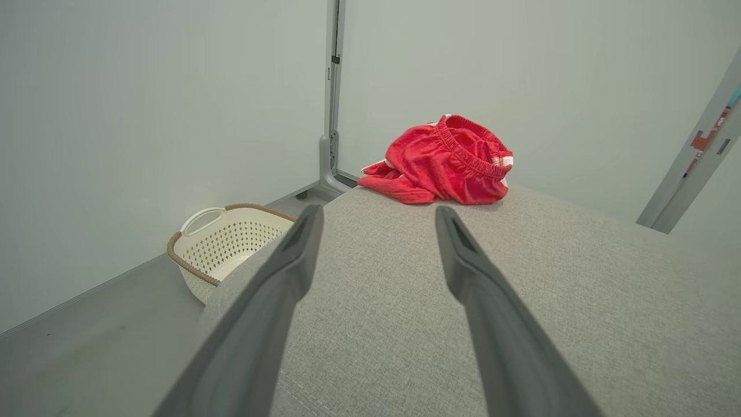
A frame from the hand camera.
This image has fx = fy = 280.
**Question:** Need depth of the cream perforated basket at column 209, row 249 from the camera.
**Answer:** 0.72 m

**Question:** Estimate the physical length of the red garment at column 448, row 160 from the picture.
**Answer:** 0.18 m

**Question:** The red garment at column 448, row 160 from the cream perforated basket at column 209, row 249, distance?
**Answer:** 0.64 m

